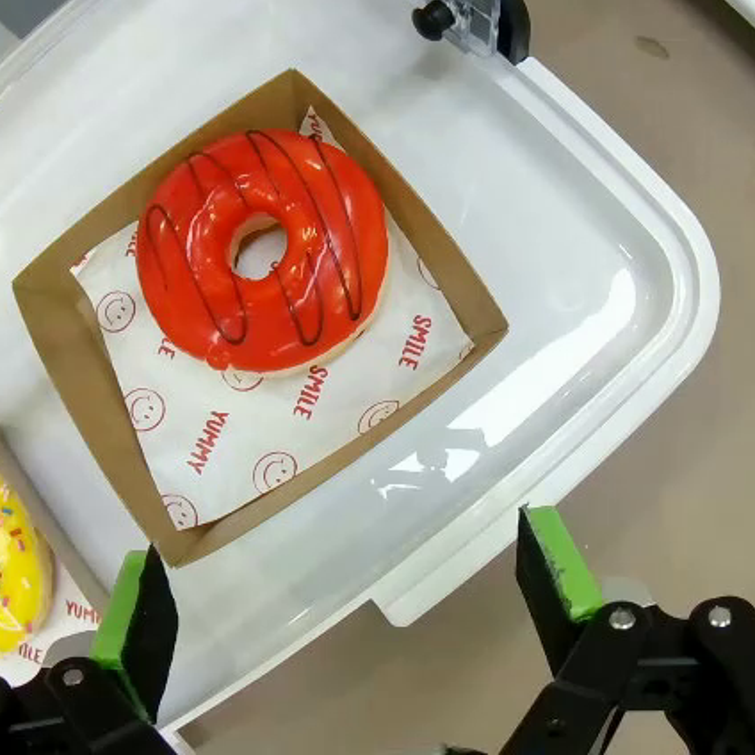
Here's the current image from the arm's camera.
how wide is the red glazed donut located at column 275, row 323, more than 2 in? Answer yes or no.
Yes
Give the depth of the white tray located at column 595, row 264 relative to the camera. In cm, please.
23.1 cm from the camera.
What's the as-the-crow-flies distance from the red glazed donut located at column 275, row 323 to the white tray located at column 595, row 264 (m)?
0.124 m
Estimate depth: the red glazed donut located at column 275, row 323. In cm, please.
Depth: 21.4 cm.
